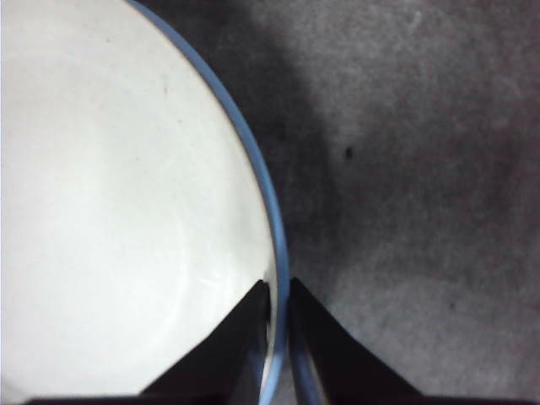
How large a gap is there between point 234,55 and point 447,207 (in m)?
0.087

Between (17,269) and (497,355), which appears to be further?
(17,269)

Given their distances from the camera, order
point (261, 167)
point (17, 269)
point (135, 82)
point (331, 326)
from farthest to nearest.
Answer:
point (17, 269) → point (135, 82) → point (261, 167) → point (331, 326)

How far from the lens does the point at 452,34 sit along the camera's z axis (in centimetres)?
11.2

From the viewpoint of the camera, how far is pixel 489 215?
0.382ft

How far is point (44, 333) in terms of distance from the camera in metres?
0.171

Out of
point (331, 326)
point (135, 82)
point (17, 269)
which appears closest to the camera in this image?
point (331, 326)

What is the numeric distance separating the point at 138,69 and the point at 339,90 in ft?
0.224

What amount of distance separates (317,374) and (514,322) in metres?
0.079

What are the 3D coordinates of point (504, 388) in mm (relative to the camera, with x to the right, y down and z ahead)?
(73, 61, 123)

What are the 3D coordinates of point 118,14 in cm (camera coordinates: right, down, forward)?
(-5.0, -5.9, 12.1)

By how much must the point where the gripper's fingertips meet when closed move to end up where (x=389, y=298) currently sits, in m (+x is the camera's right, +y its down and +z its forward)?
(0.037, 0.003, 0.006)

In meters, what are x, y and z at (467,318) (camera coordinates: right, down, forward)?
(0.061, 0.038, 0.123)

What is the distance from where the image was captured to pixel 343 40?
0.396 ft

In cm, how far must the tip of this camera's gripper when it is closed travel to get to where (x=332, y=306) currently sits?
2.5

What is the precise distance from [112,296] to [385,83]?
0.437 ft

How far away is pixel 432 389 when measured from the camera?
13.0 centimetres

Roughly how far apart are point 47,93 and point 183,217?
7.1 centimetres

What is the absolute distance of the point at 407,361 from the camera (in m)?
0.131

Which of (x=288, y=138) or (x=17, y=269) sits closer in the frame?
(x=288, y=138)

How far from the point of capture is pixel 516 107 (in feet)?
0.360

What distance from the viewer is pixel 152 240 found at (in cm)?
15.0

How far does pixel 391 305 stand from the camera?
0.130 metres

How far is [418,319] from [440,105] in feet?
0.229

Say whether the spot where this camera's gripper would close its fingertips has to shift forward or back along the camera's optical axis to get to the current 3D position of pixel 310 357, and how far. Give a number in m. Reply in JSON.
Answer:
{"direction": "back", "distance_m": 0.040}

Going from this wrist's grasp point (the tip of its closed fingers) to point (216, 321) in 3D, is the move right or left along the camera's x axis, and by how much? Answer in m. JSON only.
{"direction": "left", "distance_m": 0.024}

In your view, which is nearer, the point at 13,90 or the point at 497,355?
the point at 497,355
